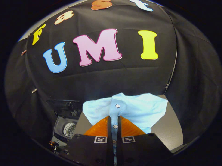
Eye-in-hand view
The distance between the camera and the small washing machine at (65, 129) comes out to four hundred eighty-seven millimetres.
The distance between the camera and the grey table at (168, 131) comes out to one hundred twenty-eight millimetres.
The distance between the camera and the spot at pixel (67, 118) comes out to five hundred eleven millimetres.
The distance between the camera and the spot at pixel (98, 44) comes out to four hundred ninety-nine millimetres.
The distance between the camera and the spot at pixel (173, 115) comes out to one hundred seventy-one millimetres.
